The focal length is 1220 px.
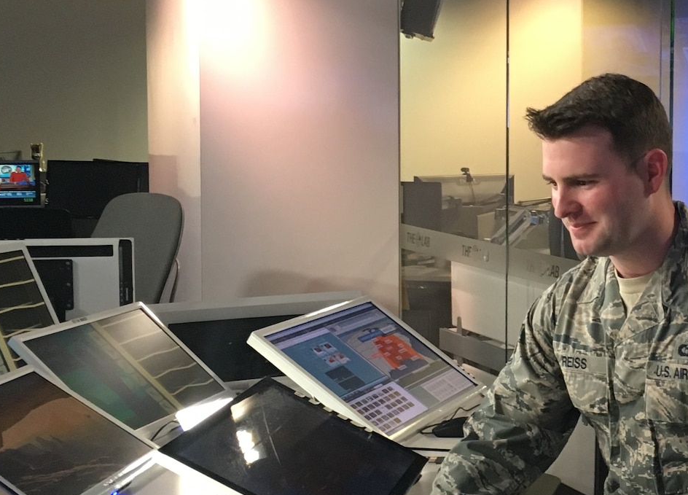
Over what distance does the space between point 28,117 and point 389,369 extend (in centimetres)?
818

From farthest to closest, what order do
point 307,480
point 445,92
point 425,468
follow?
point 445,92 → point 425,468 → point 307,480

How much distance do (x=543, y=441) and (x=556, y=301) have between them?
10.5 inches

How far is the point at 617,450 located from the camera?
2.15m

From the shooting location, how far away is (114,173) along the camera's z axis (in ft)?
28.2

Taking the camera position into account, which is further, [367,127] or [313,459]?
[367,127]

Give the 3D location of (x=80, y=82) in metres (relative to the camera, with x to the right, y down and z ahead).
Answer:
(-2.18, -1.37, 10.58)

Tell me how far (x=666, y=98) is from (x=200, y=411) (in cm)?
194

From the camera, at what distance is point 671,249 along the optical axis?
2110 mm

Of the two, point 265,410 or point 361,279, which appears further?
point 361,279

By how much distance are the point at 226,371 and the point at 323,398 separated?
0.64 m

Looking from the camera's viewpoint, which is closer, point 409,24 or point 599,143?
point 599,143

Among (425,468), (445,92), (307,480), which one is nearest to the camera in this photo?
(307,480)

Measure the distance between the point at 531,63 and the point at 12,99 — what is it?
6.90 meters

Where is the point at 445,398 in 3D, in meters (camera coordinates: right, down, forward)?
(0.24, 0.36, 2.90)

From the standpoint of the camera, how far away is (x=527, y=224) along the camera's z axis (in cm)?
449

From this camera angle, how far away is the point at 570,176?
2.10 meters

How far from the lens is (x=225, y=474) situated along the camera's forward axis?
197cm

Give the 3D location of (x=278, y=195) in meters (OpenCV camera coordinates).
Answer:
(-0.26, -0.21, 5.01)

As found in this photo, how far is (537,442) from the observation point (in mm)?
2207

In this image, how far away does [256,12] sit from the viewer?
4.90 m

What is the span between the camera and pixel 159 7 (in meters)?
5.58

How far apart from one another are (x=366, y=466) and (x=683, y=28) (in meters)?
2.26
